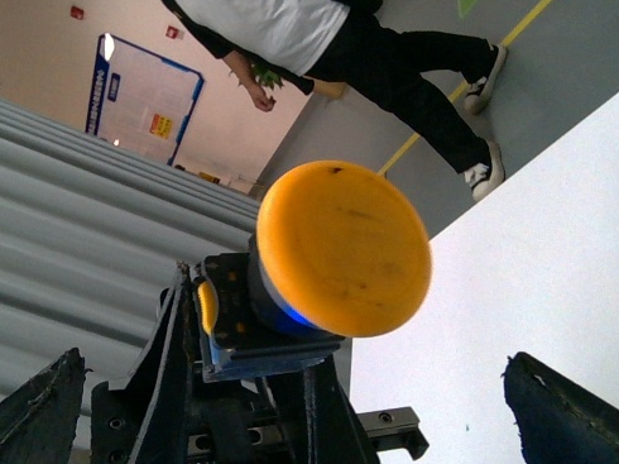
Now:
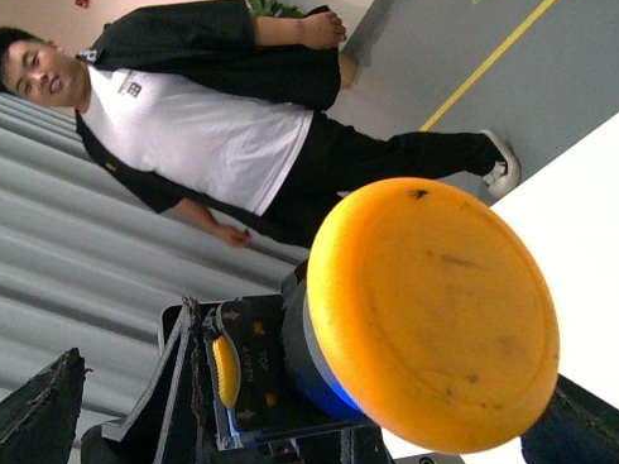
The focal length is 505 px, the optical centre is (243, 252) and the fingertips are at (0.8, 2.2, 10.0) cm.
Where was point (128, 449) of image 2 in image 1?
[130, 398]
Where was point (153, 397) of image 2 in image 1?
[152, 348]
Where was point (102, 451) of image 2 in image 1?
[109, 401]
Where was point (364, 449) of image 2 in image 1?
[323, 389]
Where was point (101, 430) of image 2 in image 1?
[108, 385]
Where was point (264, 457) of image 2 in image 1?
[246, 411]
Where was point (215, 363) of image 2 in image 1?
[200, 304]
